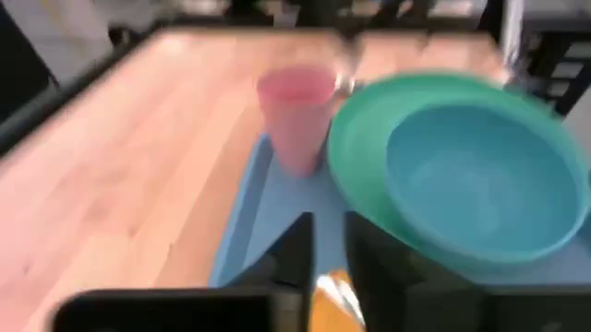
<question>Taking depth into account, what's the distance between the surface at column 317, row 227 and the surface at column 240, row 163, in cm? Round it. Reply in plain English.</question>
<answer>About 14 centimeters apart.</answer>
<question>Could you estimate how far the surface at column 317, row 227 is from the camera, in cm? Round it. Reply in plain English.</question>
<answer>Looks like 30 centimeters.</answer>
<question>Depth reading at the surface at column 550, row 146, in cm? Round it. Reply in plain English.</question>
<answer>About 27 centimeters from the camera.</answer>
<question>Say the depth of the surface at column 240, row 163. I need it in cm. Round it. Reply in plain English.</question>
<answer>It's roughly 38 centimeters from the lens.</answer>
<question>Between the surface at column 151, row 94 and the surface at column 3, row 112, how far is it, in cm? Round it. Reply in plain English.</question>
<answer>The distance is about 206 centimeters.</answer>
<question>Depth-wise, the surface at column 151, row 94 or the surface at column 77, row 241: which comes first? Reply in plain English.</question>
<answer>The surface at column 77, row 241 is closer.</answer>
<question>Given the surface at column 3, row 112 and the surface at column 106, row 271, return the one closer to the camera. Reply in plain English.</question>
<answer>Looks like the surface at column 106, row 271.</answer>
